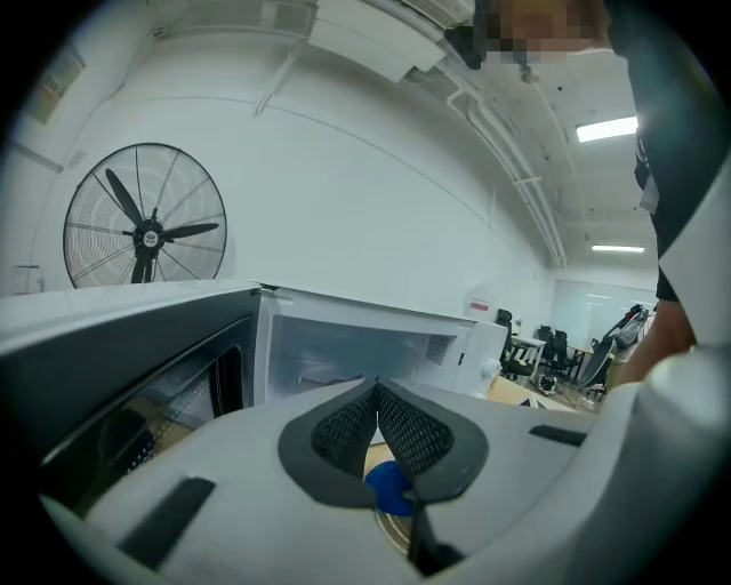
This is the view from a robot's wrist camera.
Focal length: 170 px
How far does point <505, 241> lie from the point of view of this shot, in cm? It's roughly 207.8 centimeters from the lens.
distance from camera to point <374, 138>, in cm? 112.6 centimeters or so.
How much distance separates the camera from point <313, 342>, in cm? It's roughly 45.2 centimeters from the lens.
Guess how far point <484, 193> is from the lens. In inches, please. Point <484, 193> sits about 70.7 inches away.
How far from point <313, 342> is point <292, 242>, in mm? About 785 millimeters.
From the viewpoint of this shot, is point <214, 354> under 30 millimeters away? nope
